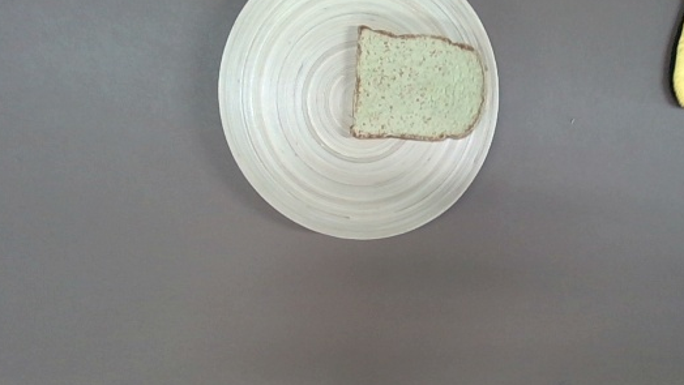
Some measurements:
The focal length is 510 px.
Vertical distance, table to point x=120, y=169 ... 0 inches
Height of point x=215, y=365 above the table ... 0 inches
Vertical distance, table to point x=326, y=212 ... 1 inch
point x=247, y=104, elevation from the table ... 1 inch
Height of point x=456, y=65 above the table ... 2 inches
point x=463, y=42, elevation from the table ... 2 inches
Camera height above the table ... 23 inches
